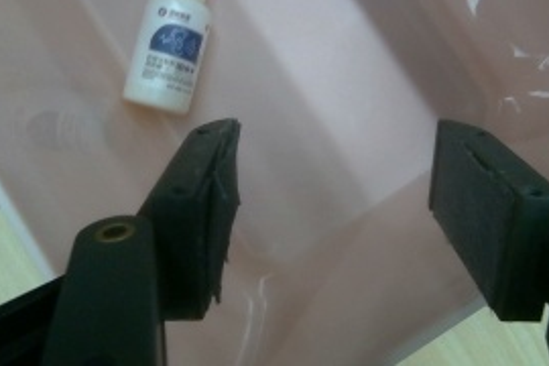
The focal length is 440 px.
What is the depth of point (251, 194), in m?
0.22
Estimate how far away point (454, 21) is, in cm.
21.1
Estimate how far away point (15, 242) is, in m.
0.23
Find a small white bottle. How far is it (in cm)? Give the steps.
Pixel: (175, 21)
Opposite edges: (145, 14), (208, 31)
Size in the image = √((208 - 145)² + (31 - 14)²) = 65 px
True size ≈ 2.8 cm
Distance = focal length · true size / size in the image = 440 · 2.8 / 65 = 19.0 cm
